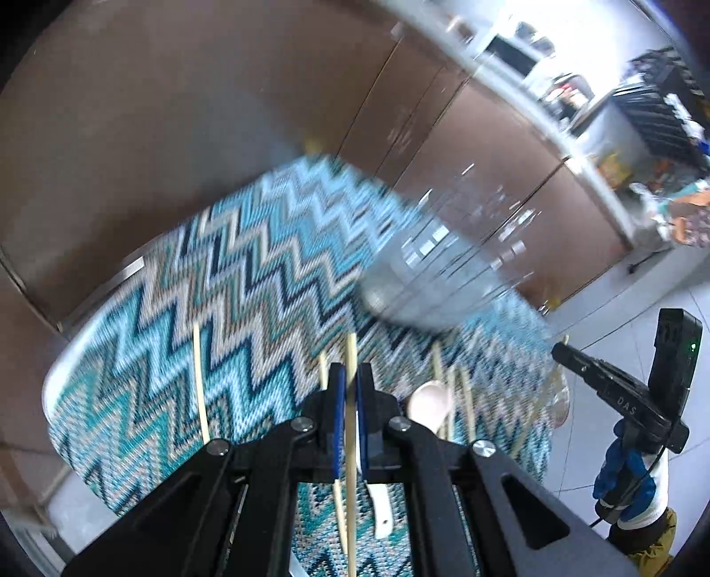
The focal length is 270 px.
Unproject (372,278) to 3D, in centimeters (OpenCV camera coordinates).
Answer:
(2.3, -2.2, 29.9)

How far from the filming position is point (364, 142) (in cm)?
55.8

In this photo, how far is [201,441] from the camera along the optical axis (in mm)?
172

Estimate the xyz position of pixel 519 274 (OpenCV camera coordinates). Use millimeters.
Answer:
(728, -106, 1014)

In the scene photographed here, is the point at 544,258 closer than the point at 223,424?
No

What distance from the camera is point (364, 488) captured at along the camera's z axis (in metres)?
0.202

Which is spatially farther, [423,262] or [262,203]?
[262,203]

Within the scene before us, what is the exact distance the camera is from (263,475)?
0.182 feet

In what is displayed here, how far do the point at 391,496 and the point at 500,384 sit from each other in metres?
0.229

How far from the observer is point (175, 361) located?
195 millimetres

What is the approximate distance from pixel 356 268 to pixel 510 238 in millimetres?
920

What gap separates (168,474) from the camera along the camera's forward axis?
0.144m

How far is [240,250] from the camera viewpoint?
0.279 meters

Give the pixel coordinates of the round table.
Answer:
(58,377)

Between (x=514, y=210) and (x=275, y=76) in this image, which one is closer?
(x=275, y=76)

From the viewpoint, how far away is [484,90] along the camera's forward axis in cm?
67.1

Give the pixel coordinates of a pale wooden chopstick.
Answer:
[352,355]

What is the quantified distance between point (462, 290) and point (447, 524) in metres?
0.258

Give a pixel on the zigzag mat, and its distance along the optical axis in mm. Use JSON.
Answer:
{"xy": [249, 266], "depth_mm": 274}

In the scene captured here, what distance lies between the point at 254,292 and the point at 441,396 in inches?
8.78

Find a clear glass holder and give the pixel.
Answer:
(444, 266)
